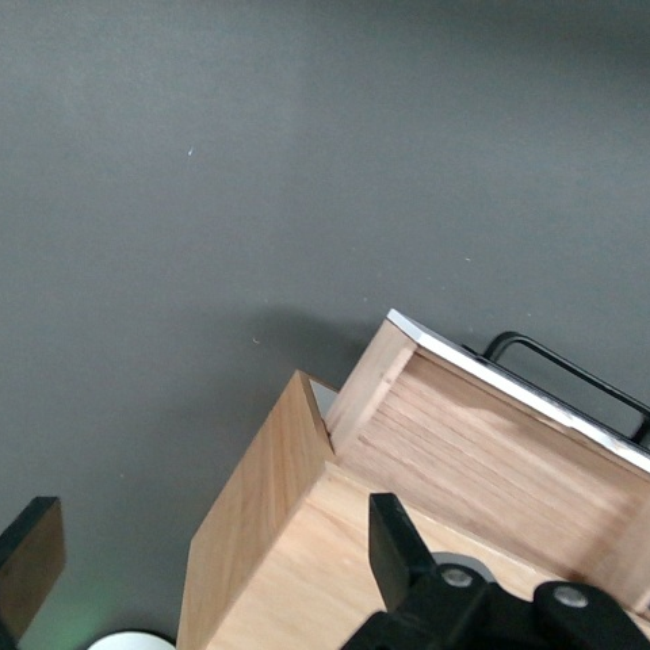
> Would you need to slide right to line up with the handle at (507, 339)?
yes
> How far should the fingers shift up or down, in the wrist frame, to be in line with the handle at (507, 339) in cm? No need to be exact. Digits only. Positive means up.
3
